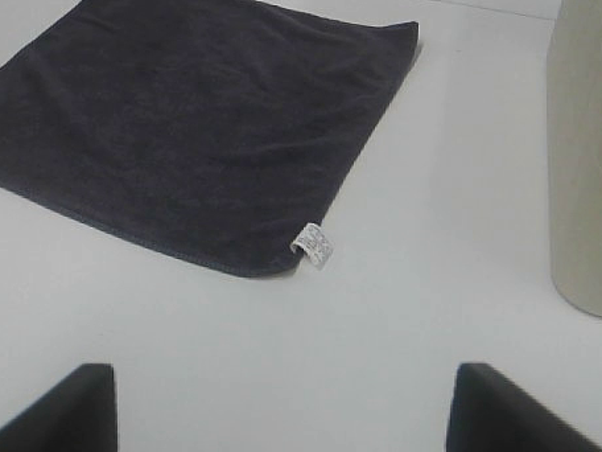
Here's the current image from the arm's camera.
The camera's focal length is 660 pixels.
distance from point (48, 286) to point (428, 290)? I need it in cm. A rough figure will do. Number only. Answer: 26
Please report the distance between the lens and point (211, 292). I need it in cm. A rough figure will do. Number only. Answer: 45
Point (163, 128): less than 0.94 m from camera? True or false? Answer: true
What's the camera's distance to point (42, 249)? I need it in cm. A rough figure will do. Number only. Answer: 47
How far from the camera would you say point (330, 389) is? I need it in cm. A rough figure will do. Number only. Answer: 40
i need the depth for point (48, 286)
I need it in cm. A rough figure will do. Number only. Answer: 45
